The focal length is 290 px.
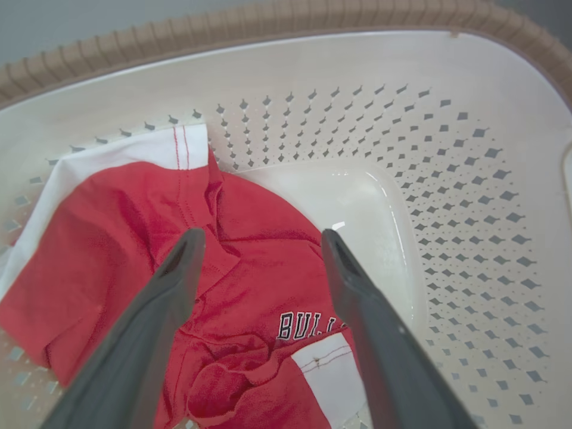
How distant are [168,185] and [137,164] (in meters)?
0.022

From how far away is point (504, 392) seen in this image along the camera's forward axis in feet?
0.557

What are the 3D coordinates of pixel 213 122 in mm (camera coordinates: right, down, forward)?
(-45, -57, 179)

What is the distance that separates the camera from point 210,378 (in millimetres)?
192

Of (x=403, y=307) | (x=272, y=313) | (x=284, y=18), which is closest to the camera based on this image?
(x=284, y=18)

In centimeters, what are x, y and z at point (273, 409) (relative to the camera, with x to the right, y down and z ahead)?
(-0.8, 13.9, 19.9)

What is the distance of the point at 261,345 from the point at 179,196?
121 mm

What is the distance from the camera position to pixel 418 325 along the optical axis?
0.814ft

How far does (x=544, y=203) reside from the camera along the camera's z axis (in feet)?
0.531

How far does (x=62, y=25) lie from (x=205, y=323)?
11.63 inches

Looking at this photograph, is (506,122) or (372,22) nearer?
(372,22)

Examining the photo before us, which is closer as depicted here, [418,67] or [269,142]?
[418,67]

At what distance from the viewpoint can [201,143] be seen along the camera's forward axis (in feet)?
0.577

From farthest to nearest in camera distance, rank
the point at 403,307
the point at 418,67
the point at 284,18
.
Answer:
1. the point at 403,307
2. the point at 418,67
3. the point at 284,18

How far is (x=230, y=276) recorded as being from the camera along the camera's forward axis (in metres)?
0.208

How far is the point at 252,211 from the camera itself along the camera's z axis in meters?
0.220

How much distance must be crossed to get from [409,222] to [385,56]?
0.479 feet

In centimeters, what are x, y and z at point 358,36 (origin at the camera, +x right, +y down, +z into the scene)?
(3.4, -8.5, 14.2)

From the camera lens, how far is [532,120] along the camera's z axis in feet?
0.515

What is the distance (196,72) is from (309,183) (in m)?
0.151

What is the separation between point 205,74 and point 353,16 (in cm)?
7.2

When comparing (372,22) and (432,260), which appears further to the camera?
(432,260)

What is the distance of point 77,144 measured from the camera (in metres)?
0.146
